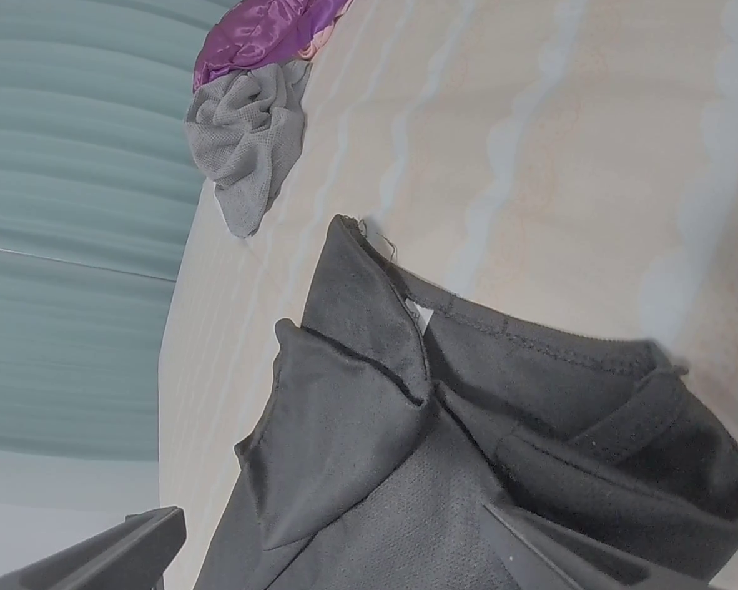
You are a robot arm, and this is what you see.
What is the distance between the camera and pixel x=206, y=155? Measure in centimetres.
33.5 centimetres

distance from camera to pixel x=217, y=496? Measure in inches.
12.6 inches

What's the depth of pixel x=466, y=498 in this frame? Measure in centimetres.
9.5 centimetres

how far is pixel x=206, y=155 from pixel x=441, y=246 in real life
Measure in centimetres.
31.5 centimetres

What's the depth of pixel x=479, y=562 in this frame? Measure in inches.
3.2 inches

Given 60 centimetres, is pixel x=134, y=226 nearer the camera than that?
no

